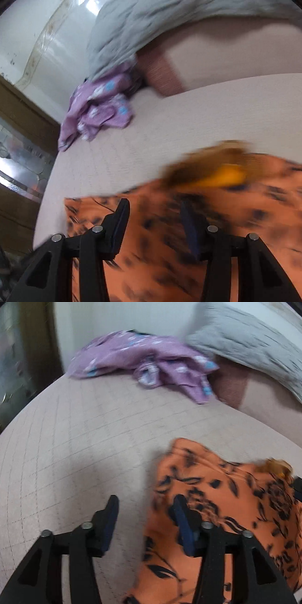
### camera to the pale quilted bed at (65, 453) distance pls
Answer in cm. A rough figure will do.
Approx. 21 centimeters

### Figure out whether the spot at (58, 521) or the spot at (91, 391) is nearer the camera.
The spot at (58, 521)

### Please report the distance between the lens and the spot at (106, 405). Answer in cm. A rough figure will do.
Approx. 28 centimeters

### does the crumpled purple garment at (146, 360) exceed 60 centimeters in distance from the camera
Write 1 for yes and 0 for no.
0

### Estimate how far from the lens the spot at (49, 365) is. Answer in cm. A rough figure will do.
Approx. 57 centimeters

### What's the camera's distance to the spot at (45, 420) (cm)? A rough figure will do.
Approx. 25 centimeters

